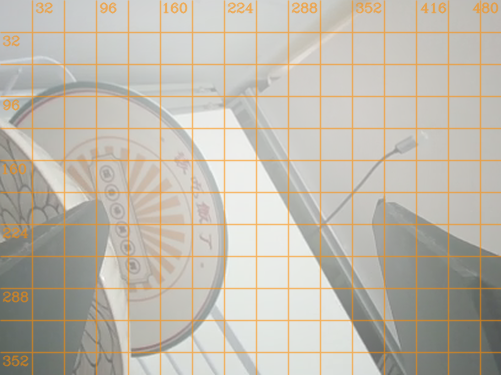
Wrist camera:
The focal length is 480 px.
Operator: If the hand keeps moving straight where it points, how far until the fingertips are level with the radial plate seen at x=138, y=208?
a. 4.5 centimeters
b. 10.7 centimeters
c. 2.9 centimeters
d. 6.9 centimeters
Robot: b
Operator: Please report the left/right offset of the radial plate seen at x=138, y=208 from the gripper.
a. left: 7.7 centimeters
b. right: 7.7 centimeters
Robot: a
